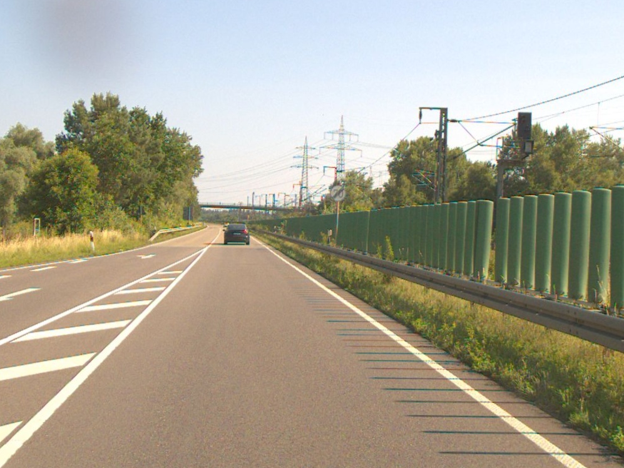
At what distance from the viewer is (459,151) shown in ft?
201

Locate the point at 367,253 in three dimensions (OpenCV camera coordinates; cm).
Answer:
(168, 56, 3071)

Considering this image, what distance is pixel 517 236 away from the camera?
14471 mm

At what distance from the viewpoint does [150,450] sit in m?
6.71

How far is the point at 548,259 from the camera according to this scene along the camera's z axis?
1313 centimetres

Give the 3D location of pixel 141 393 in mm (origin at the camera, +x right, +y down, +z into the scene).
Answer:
(-1514, 1354, 8949)

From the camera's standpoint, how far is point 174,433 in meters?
7.34

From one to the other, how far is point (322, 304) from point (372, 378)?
9038mm

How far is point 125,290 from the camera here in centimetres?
2190

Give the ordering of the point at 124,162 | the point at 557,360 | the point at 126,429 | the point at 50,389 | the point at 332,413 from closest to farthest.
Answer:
the point at 126,429
the point at 332,413
the point at 50,389
the point at 557,360
the point at 124,162

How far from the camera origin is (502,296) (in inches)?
552

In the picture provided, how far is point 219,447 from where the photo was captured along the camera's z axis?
6884 mm

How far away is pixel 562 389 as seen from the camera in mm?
8947

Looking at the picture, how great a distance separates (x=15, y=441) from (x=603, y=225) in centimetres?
688

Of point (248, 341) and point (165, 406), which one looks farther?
point (248, 341)

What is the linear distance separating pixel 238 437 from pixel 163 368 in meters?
3.41

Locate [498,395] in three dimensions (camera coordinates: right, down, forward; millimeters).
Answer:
(1685, 1390, 9274)

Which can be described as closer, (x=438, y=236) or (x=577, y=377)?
(x=577, y=377)

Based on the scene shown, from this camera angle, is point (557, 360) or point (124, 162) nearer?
point (557, 360)

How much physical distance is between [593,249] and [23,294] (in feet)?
42.9

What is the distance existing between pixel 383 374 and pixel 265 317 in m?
6.02

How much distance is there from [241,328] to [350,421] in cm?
673

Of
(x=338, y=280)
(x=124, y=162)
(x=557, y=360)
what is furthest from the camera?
(x=124, y=162)
